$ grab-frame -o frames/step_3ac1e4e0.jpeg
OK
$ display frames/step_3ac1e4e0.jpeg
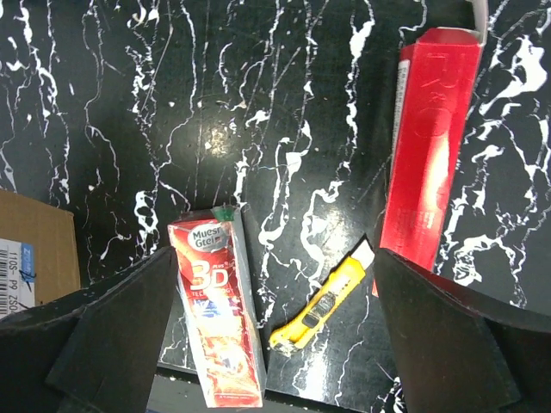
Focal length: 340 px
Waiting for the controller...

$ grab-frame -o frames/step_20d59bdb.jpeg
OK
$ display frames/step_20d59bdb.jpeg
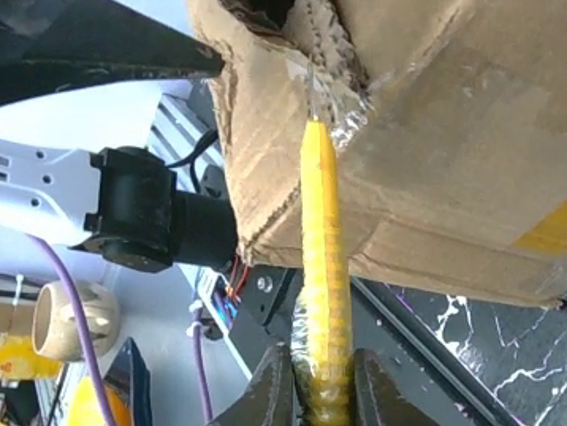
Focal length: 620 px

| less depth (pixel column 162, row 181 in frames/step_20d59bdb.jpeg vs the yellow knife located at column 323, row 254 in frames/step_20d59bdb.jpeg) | The yellow knife located at column 323, row 254 in frames/step_20d59bdb.jpeg. |
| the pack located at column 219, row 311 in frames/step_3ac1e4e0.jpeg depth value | 12.1 in. |
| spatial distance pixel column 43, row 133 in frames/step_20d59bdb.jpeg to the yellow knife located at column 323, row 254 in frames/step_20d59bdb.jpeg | 28.4 in. |
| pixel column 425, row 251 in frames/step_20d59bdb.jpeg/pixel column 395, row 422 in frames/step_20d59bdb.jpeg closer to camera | Pixel column 395, row 422 in frames/step_20d59bdb.jpeg. |
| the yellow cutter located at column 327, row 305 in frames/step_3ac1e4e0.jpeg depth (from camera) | 12.5 in. |
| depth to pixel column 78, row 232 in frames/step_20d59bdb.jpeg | 18.3 in. |
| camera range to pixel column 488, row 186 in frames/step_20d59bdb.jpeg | 7.9 in. |
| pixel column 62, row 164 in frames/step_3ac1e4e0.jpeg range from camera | 13.4 in. |
